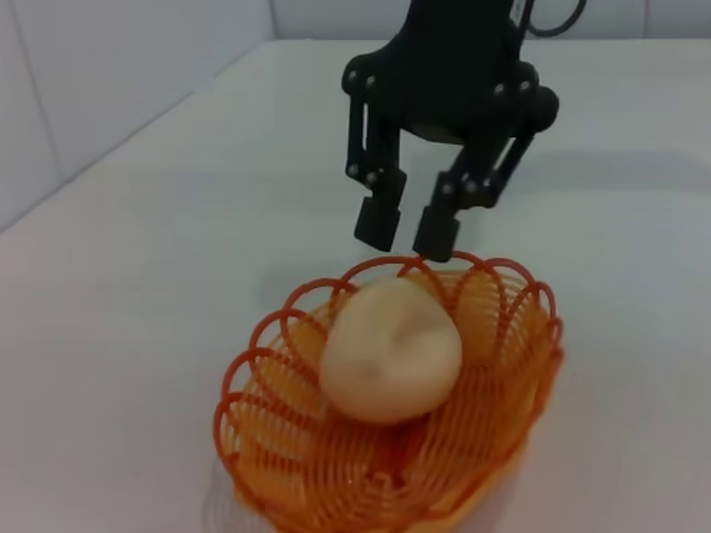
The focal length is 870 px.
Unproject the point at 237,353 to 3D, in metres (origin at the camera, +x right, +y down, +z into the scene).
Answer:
(-0.060, 0.044, 0.450)

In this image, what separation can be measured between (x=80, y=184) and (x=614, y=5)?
21.61 inches

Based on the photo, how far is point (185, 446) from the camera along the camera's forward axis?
1.285 feet

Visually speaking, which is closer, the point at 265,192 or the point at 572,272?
the point at 572,272

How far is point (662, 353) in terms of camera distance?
0.419 meters

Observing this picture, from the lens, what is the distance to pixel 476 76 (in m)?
0.346

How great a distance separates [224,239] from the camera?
1.838 feet

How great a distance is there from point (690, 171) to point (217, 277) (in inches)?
12.90

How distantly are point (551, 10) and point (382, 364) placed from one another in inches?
24.86

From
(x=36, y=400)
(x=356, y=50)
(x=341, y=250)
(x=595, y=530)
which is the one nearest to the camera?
(x=595, y=530)

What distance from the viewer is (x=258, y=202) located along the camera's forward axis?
0.605m

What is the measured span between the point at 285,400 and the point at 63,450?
4.17 inches

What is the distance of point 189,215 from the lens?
59.6 centimetres

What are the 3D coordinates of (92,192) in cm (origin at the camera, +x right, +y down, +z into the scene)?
(-19.1, -5.4, 64.4)

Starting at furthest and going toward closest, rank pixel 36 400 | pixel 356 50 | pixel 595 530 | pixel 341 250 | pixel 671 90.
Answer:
pixel 356 50 → pixel 671 90 → pixel 341 250 → pixel 36 400 → pixel 595 530

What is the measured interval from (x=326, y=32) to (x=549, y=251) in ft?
1.719

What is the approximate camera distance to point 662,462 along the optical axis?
1.171ft

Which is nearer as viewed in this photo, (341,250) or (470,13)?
(470,13)

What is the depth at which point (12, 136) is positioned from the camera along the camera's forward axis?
1.974 feet

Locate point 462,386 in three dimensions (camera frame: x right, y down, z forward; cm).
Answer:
(4.7, 5.3, 38.5)

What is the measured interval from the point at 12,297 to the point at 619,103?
19.16 inches

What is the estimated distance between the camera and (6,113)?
596 mm

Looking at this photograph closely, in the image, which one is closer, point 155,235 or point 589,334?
point 589,334
